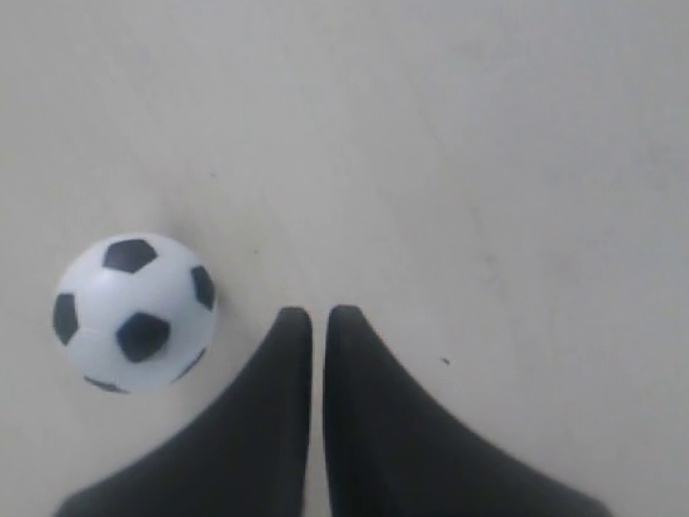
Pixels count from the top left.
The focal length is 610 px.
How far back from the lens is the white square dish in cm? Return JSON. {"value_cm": null}
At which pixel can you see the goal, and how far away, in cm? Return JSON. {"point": null, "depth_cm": null}
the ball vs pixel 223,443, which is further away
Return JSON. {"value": "ball"}
